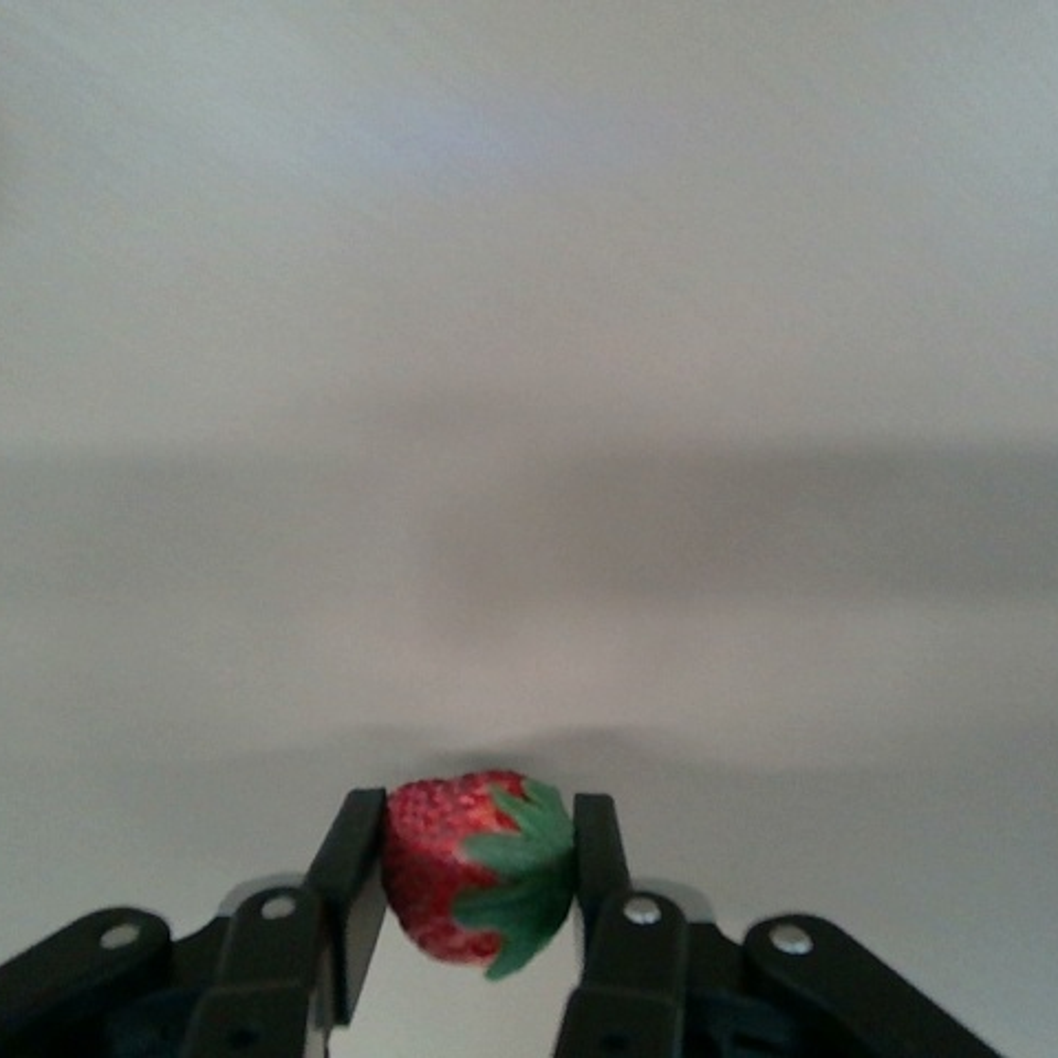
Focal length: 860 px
What's the red strawberry seen at [479, 847]'s width?

About 3.1 centimeters

